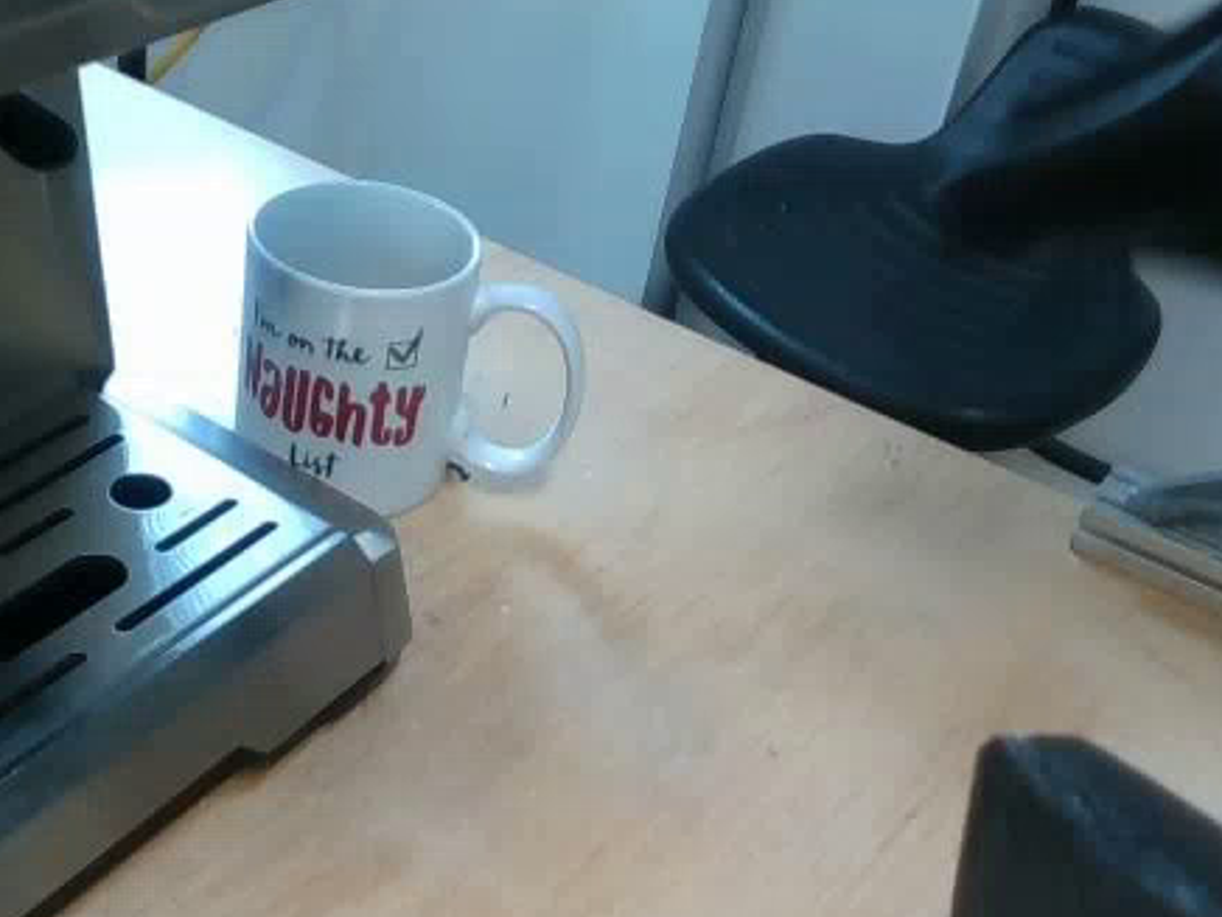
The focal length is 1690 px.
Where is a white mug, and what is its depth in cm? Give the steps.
Pixel: (362, 312)
Endpoints: (403, 512), (423, 196)
Span in the image = √((423 − 403)² + (512 − 196)²) = 317 px
Actual span ≈ 11.3 cm
Depth = focal length × actual span / span in the image = 1690 × 11.3 / 317 = 60.2 cm
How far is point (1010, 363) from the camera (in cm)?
107.8
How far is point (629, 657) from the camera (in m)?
0.56
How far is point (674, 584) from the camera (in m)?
0.60
